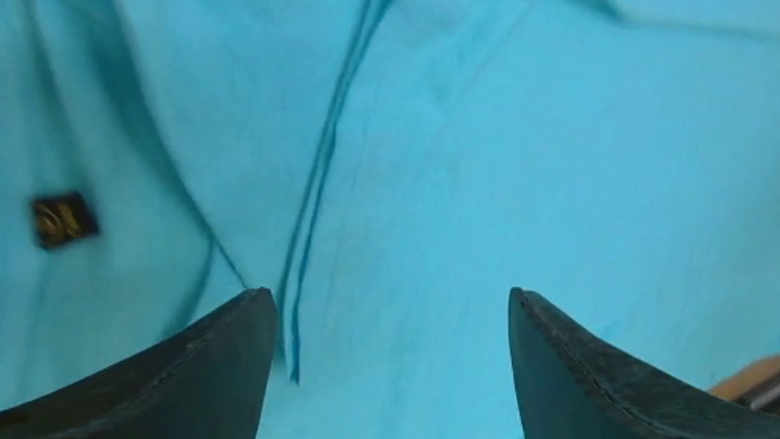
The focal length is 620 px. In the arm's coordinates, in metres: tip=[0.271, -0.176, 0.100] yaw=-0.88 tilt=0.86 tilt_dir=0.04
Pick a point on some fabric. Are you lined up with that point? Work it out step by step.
Fabric: at (405, 85)
Going straight down, the gripper lands at: (254, 231)
Offset right in the image ≈ 0.067 m
Offset up in the image ≈ 0.051 m
Image right, in the arm's axes = (cos(yaw), sin(yaw)) = (cos(-0.88), sin(-0.88)) = (0.637, -0.771)
Image up, in the arm's axes = (-sin(yaw), cos(yaw)) = (0.771, 0.637)
Move = offset right × image right + offset up × image up = 0.067 × (0.637, -0.771) + 0.051 × (0.771, 0.637) = (0.082, -0.019) m
Target = tip + move = (0.271, -0.176) + (0.082, -0.019) = (0.353, -0.195) m
Length of the move = √(0.082² + (-0.019)²) = 0.084 m
Lined up (within 0.02 m)? 0.084 ≥ 0.02, so no
